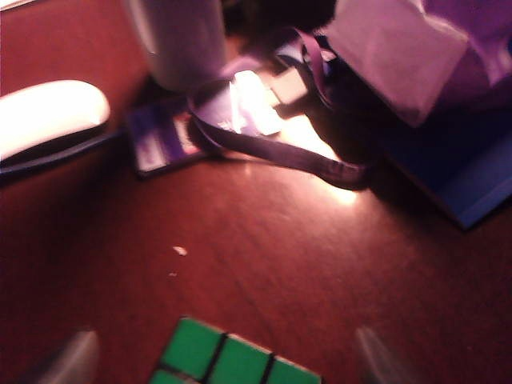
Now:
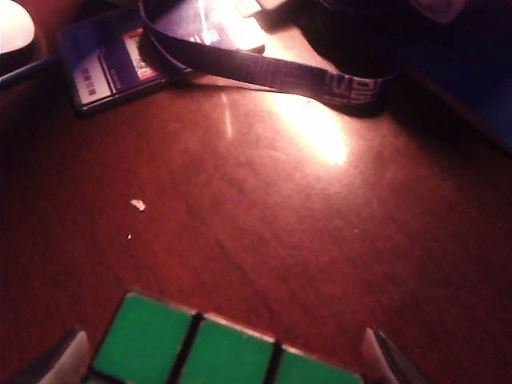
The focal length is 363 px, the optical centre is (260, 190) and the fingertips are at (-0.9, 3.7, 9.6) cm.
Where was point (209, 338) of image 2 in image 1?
[231, 349]
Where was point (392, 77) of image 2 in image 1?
[373, 165]
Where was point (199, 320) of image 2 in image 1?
[225, 337]
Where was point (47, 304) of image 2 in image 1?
[112, 321]
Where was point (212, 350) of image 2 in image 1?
[233, 355]
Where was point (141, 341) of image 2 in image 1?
[191, 347]
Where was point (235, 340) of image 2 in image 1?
[246, 351]
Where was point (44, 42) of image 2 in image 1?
[114, 120]
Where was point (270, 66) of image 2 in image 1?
[284, 150]
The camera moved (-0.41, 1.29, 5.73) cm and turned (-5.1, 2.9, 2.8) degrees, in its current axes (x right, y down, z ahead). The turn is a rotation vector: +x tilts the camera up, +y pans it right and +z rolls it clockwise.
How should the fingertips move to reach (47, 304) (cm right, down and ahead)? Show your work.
Match in image 1: (112, 321)
Lens distortion: small
Without the rotation = (112, 321) rotated by (5.1, -2.9, -2.8) degrees = (101, 295)
Disparity in x = 101 − 47 = 54 px
Pixels from centre = 101 − 260 = -159 px
Depth = (focal length × move right − pixels from centre × move ahead) / disparity = (363 × (-0.41) − (-159) × 5.73) / 54 = (-148.83 − (-911.07)) / 54 = 762.24 / 54 = 14.1 cm
Right of the camera = (x − centre x) × depth / focal length = (47 − 260) × 14.1 / 363 = -8.3 cm
Down from the camera = (y − centre y) × depth / focal length = (304 − 190) × 14.1 / 363 = 4.4 cm
Offset = (right, down, depth) − fingertips = (-8.3, 4.4, 14.1) − (-0.9, 3.7, 9.6) = (-7.4, 0.7, 4.5) cm
Between the fingers? no
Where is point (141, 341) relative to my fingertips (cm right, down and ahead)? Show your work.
Match in image 1: (191, 347)
Lens distortion: small
Without the rotation = (191, 347) rotated by (5.1, -2.9, -2.8) degrees = (181, 315)
Disparity in x = 181 − 141 = 40 px
Pixels from centre = 181 − 260 = -79 px
Depth = (focal length × move right − pixels from centre × move ahead) / disparity = (363 × (-0.41) − (-79) × 5.73) / 40 = (-148.83 − (-452.67)) / 40 = 303.84 / 40 = 7.6 cm
Right of the camera = (x − centre x) × depth / focal length = (141 − 260) × 7.6 / 363 = -2.5 cm
Down from the camera = (y − centre y) × depth / focal length = (341 − 190) × 7.6 / 363 = 3.2 cm
Offset = (right, down, depth) − fingertips = (-2.5, 3.2, 7.6) − (-0.9, 3.7, 9.6) = (-1.6, -0.5, -2.0) cm
Between the fingers? maybe
